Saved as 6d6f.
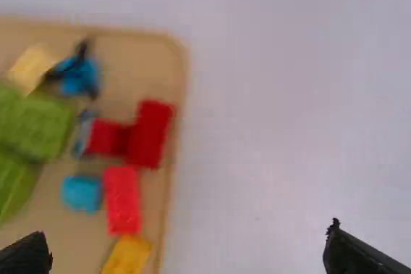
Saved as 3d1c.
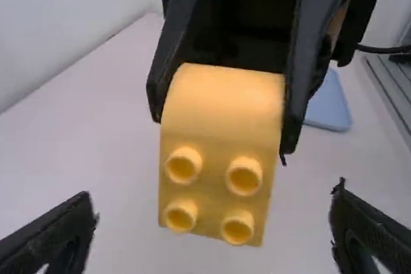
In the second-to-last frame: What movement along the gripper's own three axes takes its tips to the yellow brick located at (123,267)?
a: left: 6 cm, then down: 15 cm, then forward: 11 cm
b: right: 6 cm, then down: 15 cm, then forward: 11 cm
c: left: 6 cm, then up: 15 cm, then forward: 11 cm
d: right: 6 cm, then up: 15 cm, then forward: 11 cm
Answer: a
